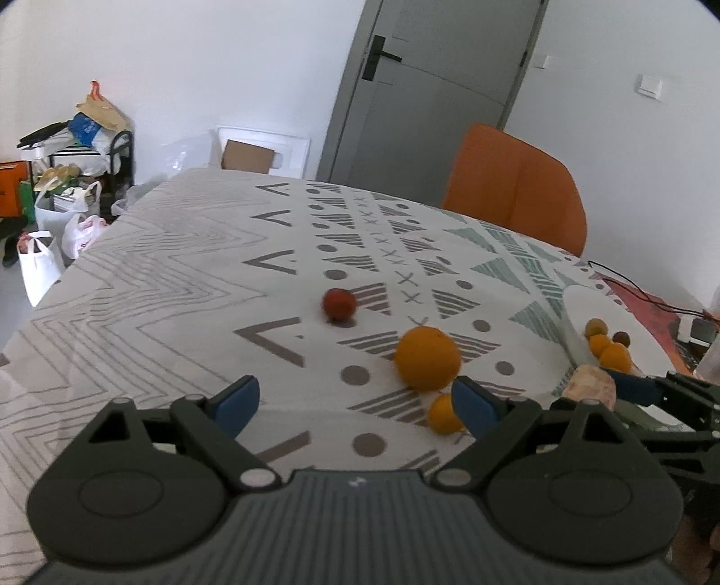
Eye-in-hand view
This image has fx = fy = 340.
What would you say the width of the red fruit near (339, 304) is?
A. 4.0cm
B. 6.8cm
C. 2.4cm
C.
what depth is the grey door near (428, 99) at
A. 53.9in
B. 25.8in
A.
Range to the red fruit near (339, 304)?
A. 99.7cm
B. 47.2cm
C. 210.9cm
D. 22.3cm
D.
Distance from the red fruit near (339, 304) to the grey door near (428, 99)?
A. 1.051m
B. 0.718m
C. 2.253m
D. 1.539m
D.
